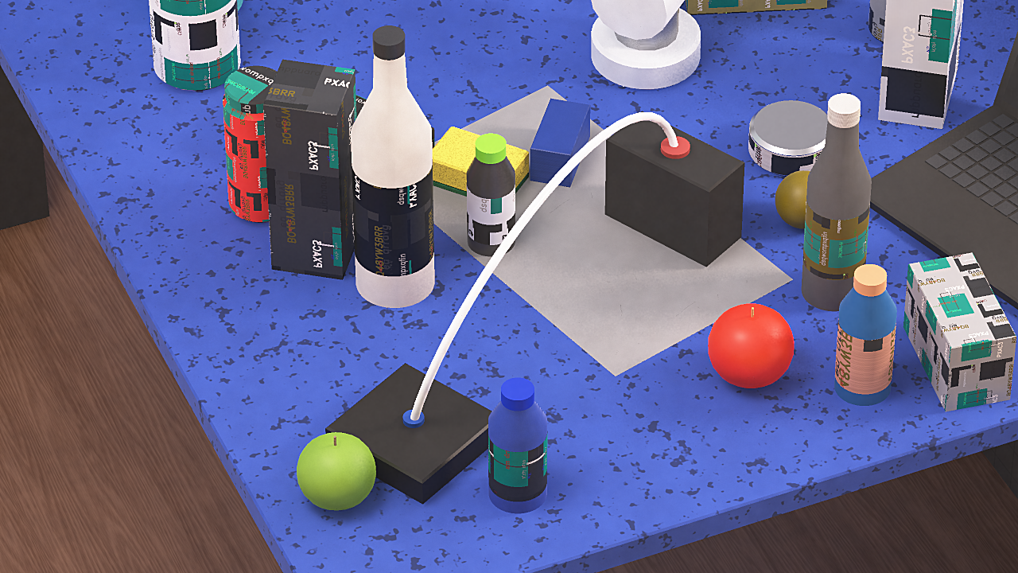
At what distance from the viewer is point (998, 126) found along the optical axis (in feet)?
14.060

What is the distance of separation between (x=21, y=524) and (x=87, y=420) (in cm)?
19.0

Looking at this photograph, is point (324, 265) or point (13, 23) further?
point (13, 23)

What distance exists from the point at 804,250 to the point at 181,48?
682mm

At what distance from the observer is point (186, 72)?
14.196 ft

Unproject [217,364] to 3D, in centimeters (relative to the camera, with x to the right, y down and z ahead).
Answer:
(-27.5, 7.4, 404.4)

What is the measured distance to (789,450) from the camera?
3.955m

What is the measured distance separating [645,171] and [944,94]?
34.5 centimetres

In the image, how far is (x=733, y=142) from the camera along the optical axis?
14.064 feet

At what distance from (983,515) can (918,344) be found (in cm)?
110.6

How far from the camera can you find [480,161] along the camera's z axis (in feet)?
13.431

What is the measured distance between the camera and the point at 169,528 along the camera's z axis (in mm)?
5098

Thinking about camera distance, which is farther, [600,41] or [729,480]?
[600,41]

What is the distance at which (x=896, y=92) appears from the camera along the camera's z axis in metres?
4.284

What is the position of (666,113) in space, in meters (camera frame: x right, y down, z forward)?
(0.159, -0.174, 4.322)

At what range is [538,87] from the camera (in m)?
4.353
